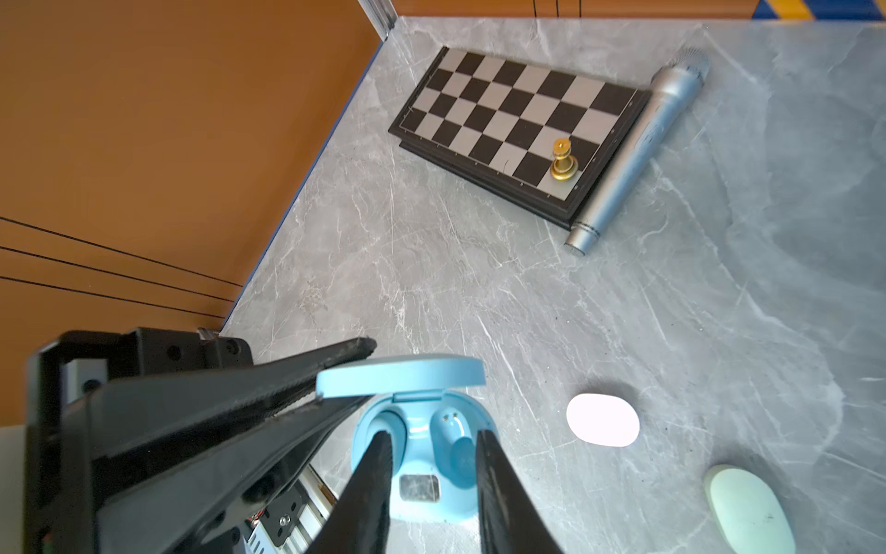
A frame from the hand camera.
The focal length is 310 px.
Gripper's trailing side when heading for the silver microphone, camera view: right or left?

Left.

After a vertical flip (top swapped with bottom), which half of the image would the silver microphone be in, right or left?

Right.

